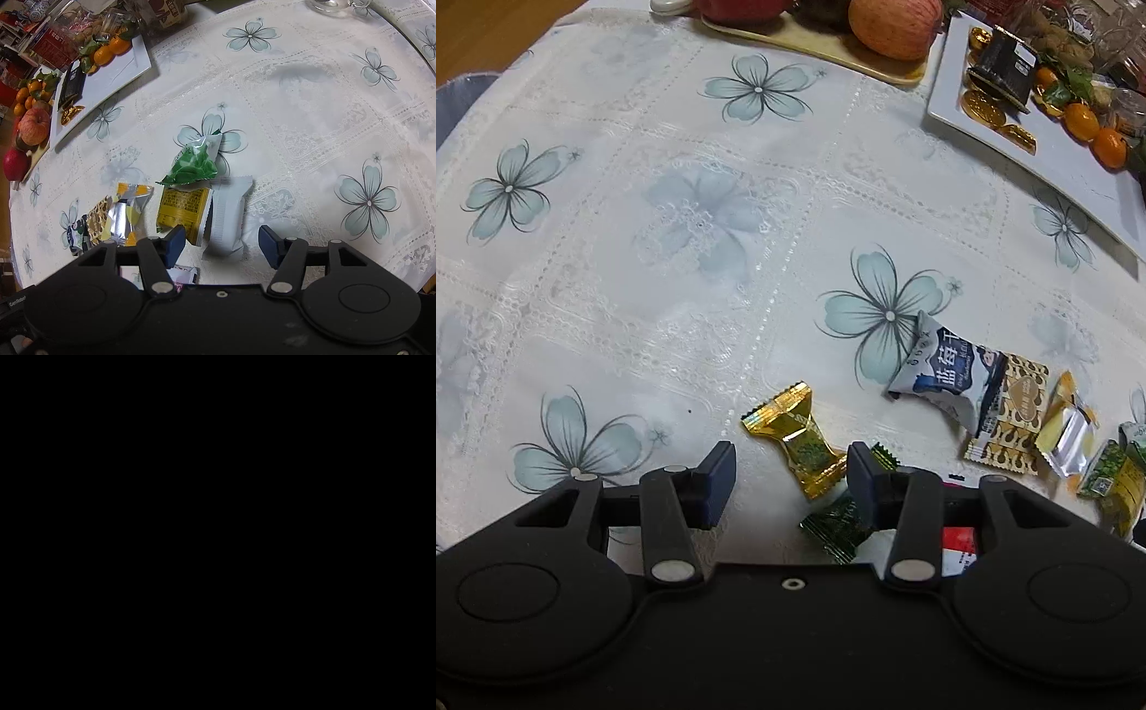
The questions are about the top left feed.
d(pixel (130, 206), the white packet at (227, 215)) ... 10.4 centimetres
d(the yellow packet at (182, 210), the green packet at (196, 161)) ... 4.5 centimetres
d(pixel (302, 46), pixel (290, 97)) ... 9.1 centimetres
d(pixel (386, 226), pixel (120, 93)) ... 38.7 centimetres
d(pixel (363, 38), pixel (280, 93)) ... 18.8 centimetres
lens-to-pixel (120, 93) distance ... 26.6 centimetres
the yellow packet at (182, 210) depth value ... 17.4 centimetres
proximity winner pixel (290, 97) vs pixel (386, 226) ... pixel (386, 226)
